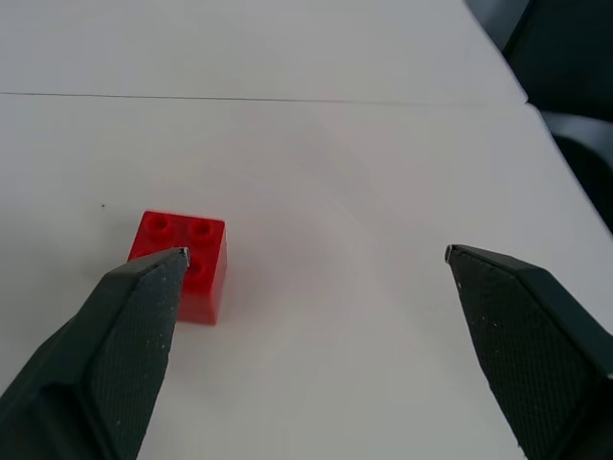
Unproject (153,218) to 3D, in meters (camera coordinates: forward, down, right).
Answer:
(0.150, -0.004, -0.058)

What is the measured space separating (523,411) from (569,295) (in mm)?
24

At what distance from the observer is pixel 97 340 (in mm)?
59

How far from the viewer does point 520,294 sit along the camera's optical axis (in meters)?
0.071

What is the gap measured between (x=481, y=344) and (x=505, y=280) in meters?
0.019

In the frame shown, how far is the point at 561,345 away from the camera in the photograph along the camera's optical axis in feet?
0.203

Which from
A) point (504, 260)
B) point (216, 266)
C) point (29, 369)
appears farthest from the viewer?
point (216, 266)

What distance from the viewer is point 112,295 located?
0.223 feet

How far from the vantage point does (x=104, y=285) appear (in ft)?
0.234

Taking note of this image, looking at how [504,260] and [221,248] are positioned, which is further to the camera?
[221,248]

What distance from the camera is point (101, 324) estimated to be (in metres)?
0.062

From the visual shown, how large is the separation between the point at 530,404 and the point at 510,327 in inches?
0.56

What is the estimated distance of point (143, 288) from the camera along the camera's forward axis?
74mm

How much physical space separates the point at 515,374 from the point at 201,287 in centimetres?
10.4

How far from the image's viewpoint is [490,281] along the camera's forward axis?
0.269ft

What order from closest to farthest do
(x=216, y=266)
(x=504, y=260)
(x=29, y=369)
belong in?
(x=29, y=369) → (x=504, y=260) → (x=216, y=266)

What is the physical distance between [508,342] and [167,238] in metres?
0.120

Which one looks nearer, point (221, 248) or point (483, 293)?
point (483, 293)

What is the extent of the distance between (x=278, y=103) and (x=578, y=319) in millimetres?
238

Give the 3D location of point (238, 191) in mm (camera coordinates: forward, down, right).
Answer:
(217, -22, -35)

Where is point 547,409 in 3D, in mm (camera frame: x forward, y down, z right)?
(65, 31, 43)

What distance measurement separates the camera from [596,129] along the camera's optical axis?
78.1 cm
